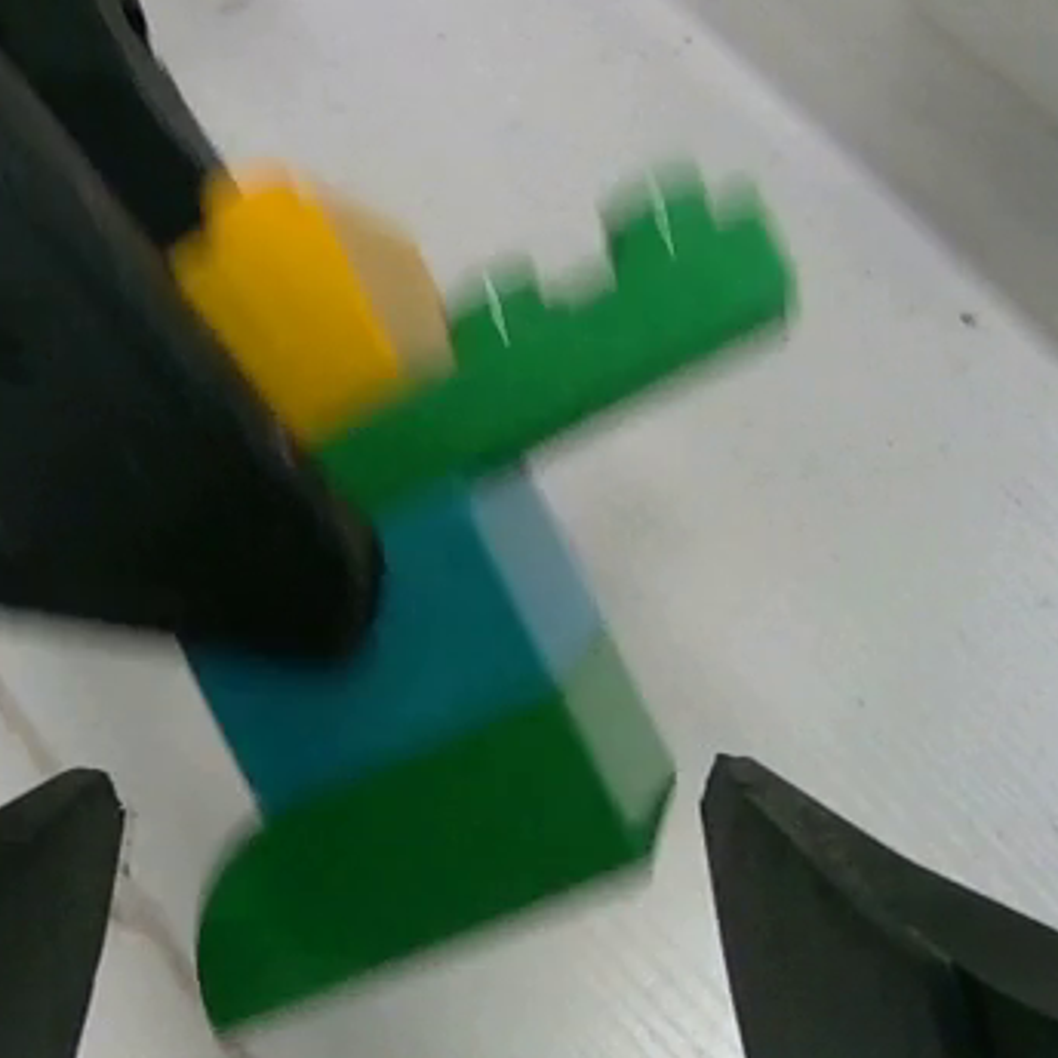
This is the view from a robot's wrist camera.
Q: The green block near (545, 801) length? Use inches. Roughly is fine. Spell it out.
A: two inches
